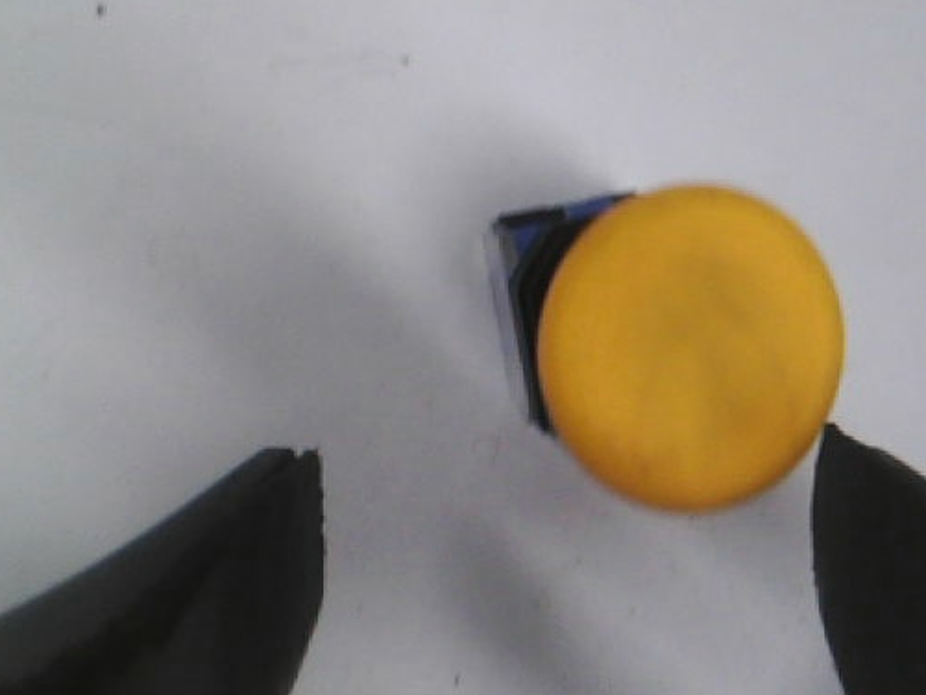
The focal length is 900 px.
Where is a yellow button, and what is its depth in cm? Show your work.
Position in the image: (690, 346)
Endpoints: (648, 193), (700, 510)
Size in pixels = sqrt((700 - 648)**2 + (510 - 193)**2) = 321 px
Actual size ~ 3.9 cm
Depth = focal length * actual size / size in pixels = 900 * 3.9 / 321 = 10.9 cm
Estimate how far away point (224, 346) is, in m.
0.17
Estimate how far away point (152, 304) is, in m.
0.16
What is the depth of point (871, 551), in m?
0.10
